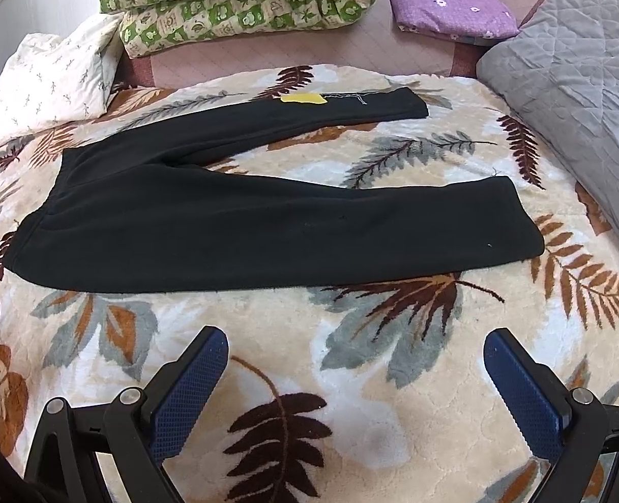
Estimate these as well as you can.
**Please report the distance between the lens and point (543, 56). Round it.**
34 cm.

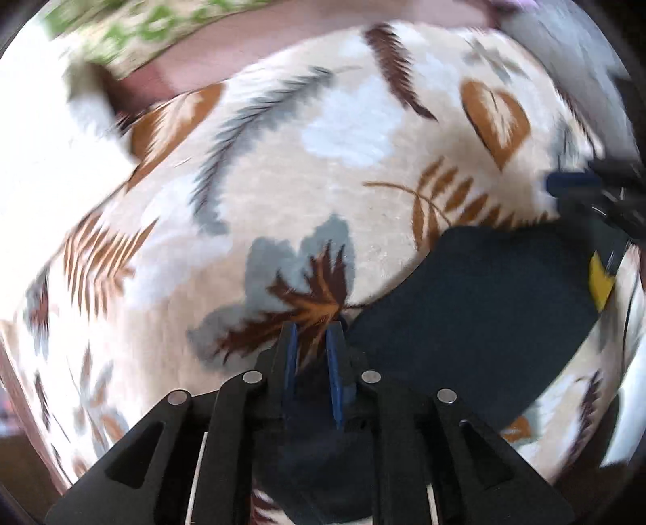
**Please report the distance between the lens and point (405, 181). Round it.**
19 cm.

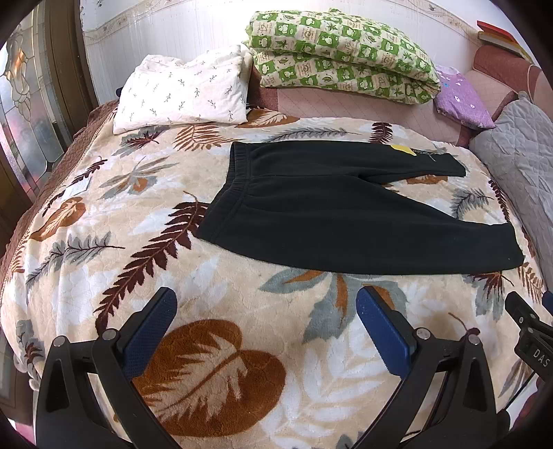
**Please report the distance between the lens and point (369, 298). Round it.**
10 cm.

